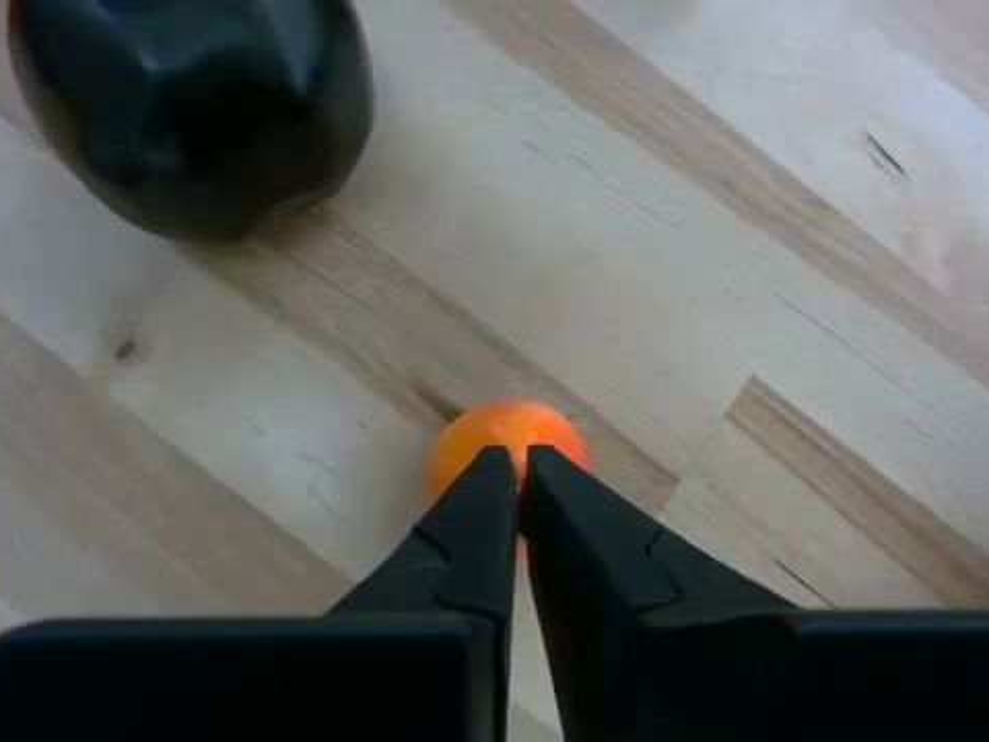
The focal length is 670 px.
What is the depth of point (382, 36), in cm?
14.7
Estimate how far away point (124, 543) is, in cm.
13.5
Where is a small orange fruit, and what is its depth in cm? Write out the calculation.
Location: (516, 423)
Edges: (432, 455), (577, 433)
Apparent span = sqrt((577 - 432)^2 + (455 - 433)^2) = 147 px
True span: about 3.0 cm
Distance from the camera = focal length * true span / apparent span = 670 * 3.0 / 147 = 13.7 cm
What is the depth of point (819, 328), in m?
0.149
